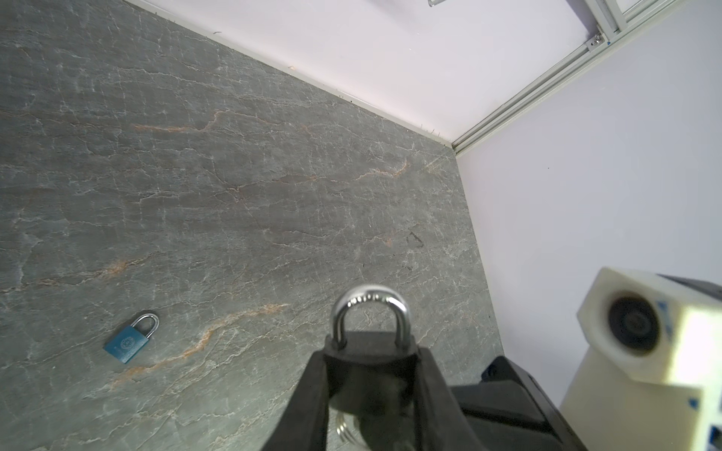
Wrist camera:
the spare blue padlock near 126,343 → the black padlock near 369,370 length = 11 in
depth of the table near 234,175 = 15 in
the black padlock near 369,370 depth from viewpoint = 3 in
